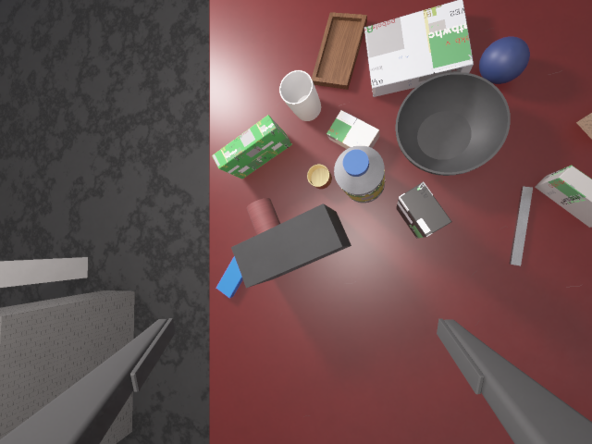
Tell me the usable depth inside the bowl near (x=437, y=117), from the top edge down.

4.9 cm

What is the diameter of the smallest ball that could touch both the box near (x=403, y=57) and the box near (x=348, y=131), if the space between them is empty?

4.9 cm

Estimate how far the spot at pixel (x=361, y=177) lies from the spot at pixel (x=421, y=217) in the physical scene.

8.5 cm

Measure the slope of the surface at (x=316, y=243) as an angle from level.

0 degrees

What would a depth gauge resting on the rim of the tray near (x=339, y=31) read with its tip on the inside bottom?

0.8 cm

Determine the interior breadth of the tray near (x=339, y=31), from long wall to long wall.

4.9 cm

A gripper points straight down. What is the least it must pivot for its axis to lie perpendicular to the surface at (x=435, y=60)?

0 degrees

